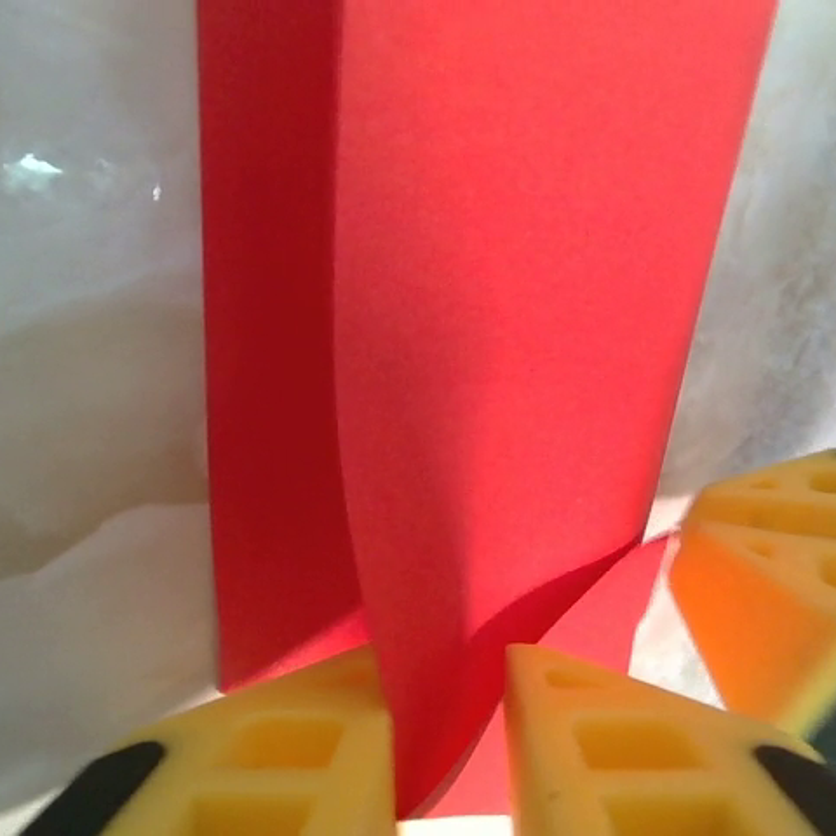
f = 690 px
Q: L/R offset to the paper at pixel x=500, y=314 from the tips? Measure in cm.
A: 0.5 to the right
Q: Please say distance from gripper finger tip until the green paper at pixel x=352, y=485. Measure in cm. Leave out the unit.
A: Not in this picture
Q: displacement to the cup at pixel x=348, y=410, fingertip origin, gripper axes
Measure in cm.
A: Not in the image
